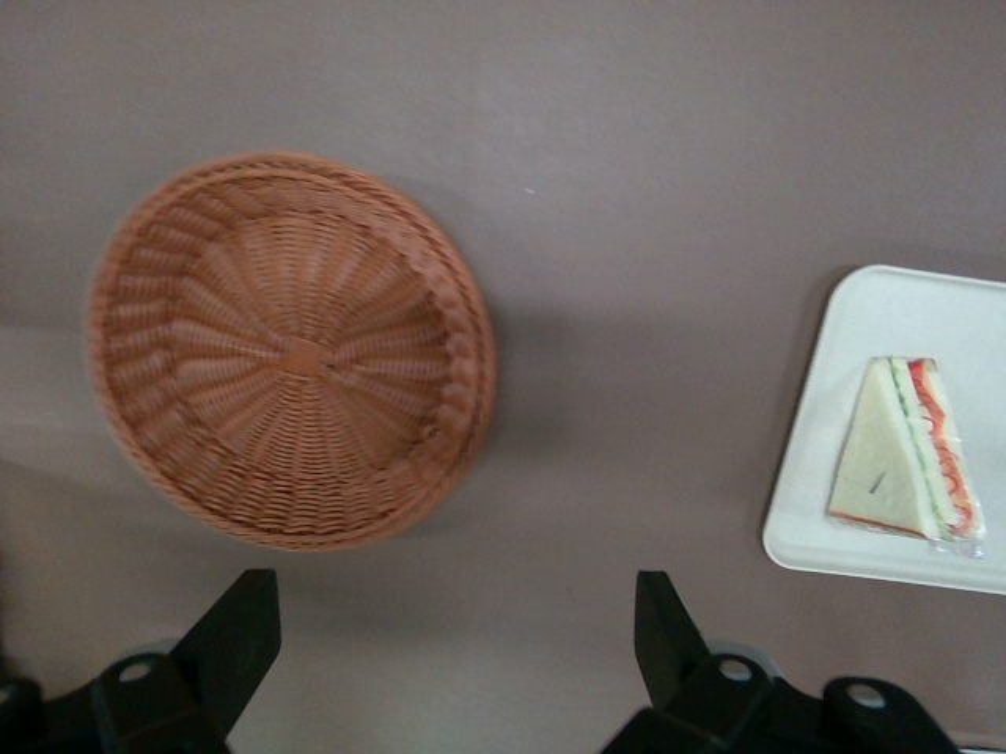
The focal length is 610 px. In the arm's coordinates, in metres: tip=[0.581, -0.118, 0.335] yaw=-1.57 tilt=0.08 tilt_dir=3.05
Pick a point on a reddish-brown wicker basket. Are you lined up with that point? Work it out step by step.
Reddish-brown wicker basket: at (291, 347)
Where the gripper would land: (490, 361)
Offset right in the image ≈ -0.157 m
Offset up in the image ≈ 0.003 m
Image right, in the arm's axes = (cos(yaw), sin(yaw)) = (cos(-1.57), sin(-1.57)) = (0.001, -1.000)
Image up, in the arm's axes = (-sin(yaw), cos(yaw)) = (1.000, 0.001)
Move = offset right · image right + offset up · image up = -0.157 · (0.001, -1.000) + 0.003 · (1.000, 0.001) = (0.003, 0.157) m
Target = tip + move = (0.581, -0.118) + (0.003, 0.157) = (0.584, 0.039) m
Length of the move = √(0.003² + 0.157²) = 0.157 m
Lined up (within 0.02 m)? 0.157 ≥ 0.02, so no
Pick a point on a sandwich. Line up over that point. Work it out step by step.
Sandwich: at (903, 456)
Where the gripper would land: (490, 361)
Offset right in the image ≈ 0.304 m
Offset up in the image ≈ -0.072 m
Image right, in the arm's axes = (cos(yaw), sin(yaw)) = (cos(-1.57), sin(-1.57)) = (0.001, -1.000)
Image up, in the arm's axes = (-sin(yaw), cos(yaw)) = (1.000, 0.001)
Move = offset right · image right + offset up · image up = 0.304 · (0.001, -1.000) + (-0.072) · (1.000, 0.001) = (-0.072, -0.304) m
Target = tip + move = (0.581, -0.118) + (-0.072, -0.304) = (0.509, -0.422) m
Length of the move = √((-0.072)² + (-0.304)²) = 0.312 m
Lined up already (within 0.02 m)? 0.312 ≥ 0.02, so no
